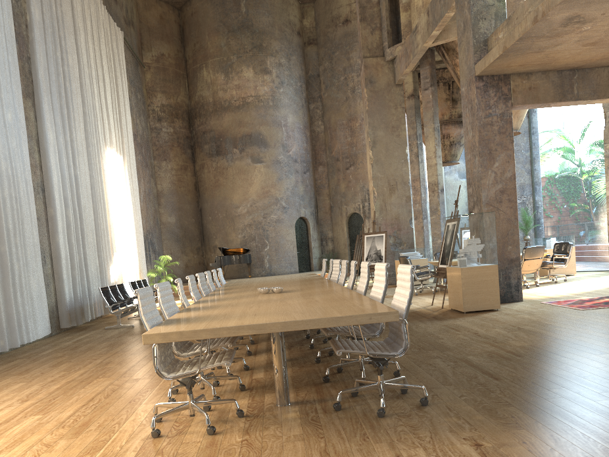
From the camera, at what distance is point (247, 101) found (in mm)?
23336

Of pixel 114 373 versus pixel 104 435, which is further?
pixel 114 373

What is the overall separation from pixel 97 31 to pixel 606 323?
14620mm

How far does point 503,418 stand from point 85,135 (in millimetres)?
12884

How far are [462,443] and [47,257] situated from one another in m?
9.92

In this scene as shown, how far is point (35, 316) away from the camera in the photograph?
9917mm

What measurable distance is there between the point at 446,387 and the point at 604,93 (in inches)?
305

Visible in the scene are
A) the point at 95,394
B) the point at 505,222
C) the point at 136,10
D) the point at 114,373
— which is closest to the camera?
the point at 95,394

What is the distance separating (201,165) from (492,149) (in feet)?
52.9

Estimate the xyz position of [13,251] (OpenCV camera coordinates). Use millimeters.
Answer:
(-4687, 381, 9335)

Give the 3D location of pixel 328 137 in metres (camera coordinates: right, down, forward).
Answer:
(1.02, -3.78, 25.09)

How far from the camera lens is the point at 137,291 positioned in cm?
391

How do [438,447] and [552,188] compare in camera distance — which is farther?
[552,188]

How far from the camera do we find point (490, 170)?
394 inches

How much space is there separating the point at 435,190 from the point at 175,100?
12.6 m

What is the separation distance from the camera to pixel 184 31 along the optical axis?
24836 millimetres

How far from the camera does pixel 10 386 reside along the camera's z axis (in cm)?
615

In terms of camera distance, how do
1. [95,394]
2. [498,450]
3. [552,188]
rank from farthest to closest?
[552,188], [95,394], [498,450]

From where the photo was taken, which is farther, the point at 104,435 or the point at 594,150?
the point at 594,150

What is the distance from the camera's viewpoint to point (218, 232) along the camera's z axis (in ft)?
77.7

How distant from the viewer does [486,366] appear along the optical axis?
5.15m

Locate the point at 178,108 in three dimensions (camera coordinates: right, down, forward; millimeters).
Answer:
(-5130, -4838, 24294)

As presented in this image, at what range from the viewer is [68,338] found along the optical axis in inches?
401
